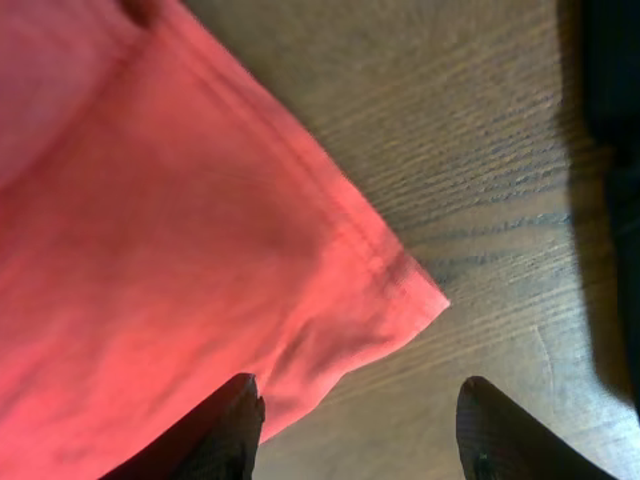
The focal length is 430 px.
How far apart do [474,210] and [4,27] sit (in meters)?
0.197

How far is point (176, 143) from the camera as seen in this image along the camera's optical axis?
17.2cm

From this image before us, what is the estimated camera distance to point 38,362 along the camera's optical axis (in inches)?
7.87

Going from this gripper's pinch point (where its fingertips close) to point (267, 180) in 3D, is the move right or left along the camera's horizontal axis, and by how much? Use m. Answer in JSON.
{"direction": "left", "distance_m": 0.028}

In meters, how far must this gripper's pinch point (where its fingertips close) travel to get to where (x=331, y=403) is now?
0.085

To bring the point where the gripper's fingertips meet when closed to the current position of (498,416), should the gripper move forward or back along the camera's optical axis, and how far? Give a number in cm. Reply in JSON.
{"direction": "back", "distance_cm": 2.5}

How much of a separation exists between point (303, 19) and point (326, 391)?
0.140m

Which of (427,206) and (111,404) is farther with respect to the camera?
(111,404)

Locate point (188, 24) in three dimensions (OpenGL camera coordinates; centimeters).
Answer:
(-4.8, 7.9, -16.3)

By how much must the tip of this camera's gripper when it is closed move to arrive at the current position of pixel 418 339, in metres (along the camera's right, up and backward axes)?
(0.029, -0.003, -0.067)

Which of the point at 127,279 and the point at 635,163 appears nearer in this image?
the point at 635,163

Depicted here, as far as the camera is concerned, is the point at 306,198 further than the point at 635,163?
Yes

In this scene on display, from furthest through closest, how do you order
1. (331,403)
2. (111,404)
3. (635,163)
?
(111,404) → (331,403) → (635,163)

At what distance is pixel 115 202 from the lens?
18.1 centimetres

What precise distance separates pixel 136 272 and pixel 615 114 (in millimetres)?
183

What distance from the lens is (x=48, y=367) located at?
199 mm

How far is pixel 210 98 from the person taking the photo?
6.52 inches

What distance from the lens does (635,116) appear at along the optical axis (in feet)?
0.400

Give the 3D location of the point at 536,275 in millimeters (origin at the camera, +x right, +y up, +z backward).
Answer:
(78, -13, -149)

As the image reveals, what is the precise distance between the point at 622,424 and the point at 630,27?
0.137 meters

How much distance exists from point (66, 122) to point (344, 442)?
0.560 feet

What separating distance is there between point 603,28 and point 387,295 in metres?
0.110

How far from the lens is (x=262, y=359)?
17.6cm

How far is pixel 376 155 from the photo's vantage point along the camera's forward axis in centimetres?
15.6

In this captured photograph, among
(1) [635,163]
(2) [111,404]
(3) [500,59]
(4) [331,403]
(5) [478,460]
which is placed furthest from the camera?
(2) [111,404]

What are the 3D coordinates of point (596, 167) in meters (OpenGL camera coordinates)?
(0.095, 0.025, -0.140)

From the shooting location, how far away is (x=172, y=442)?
2.57 inches
